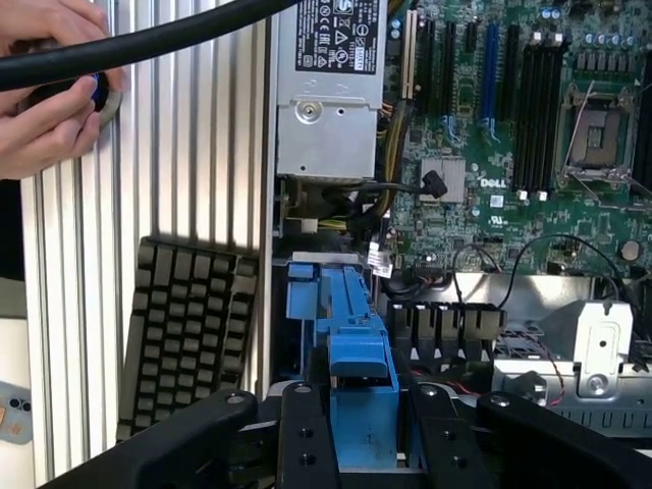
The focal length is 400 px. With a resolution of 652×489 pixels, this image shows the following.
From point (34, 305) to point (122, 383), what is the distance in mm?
134

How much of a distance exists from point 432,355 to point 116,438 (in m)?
0.34

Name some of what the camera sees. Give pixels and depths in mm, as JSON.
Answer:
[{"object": "motherboard", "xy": [529, 194], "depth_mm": 396}, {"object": "disk", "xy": [357, 346], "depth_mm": 121}, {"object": "keyboard", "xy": [189, 326], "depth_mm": 405}, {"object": "grey power supply", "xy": [328, 112], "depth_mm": 254}]

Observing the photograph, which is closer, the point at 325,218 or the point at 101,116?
the point at 325,218

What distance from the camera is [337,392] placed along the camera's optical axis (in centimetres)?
11.5

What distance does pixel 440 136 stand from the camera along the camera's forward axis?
1.320ft

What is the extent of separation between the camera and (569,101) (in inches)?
15.71

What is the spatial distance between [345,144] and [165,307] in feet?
0.86

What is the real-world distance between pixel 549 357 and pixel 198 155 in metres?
0.38

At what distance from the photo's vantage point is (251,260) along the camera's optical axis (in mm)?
404

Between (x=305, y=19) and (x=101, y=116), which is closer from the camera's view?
(x=305, y=19)

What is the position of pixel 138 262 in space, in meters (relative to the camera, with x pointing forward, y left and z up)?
(0.398, 0.187, -0.013)

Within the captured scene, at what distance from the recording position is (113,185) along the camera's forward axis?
16.50 inches

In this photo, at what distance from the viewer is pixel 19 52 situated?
14.98 inches

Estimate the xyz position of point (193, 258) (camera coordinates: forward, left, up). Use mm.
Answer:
(400, 133, -9)

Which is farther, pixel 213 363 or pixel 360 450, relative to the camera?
pixel 213 363

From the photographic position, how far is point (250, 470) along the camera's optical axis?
3.94 inches

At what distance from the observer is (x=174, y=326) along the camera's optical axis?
0.41 metres
